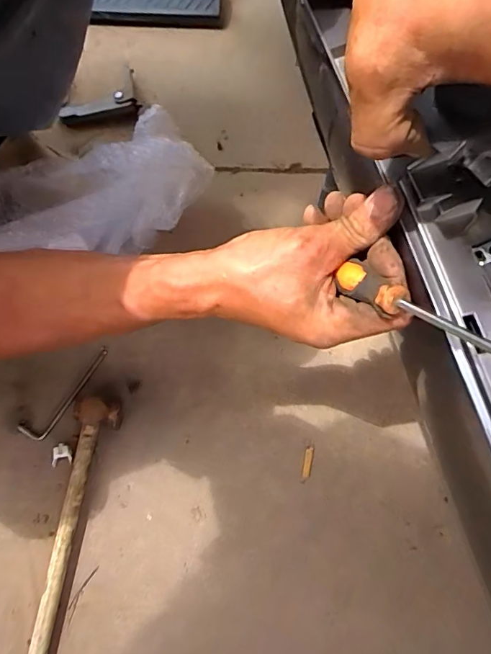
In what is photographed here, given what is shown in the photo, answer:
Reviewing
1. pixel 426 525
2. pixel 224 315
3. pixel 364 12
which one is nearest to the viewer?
pixel 364 12

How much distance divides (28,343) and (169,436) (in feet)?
0.896

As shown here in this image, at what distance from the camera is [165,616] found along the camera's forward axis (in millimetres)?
492

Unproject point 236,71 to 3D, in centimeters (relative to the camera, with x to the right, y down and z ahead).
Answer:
(-1.9, -42.1, 76.2)

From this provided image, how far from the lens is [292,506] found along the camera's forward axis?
1.752ft

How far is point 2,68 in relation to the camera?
1.580ft

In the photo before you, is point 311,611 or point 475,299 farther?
point 311,611

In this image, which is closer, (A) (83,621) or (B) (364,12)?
(B) (364,12)

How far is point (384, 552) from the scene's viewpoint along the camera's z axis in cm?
52.5

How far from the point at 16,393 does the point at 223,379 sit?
0.272 metres

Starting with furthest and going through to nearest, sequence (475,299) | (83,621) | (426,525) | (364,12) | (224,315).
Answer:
(426,525) > (83,621) > (224,315) > (475,299) > (364,12)

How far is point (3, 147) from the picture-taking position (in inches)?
21.84

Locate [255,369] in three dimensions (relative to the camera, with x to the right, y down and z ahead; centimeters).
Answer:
(1.1, 6.0, 59.3)

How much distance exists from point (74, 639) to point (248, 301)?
44.0cm

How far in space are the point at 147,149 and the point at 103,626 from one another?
54.5cm

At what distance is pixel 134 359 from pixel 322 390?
0.836 ft

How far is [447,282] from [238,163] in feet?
1.676

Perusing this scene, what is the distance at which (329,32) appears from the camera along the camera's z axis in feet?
1.032

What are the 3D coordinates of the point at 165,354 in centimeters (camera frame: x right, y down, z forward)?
(-11.1, 3.9, 59.0)

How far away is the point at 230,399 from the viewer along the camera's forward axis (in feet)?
1.896

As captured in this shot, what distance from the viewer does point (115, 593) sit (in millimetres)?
473

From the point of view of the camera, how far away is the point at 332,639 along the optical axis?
498 millimetres

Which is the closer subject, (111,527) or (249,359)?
(111,527)
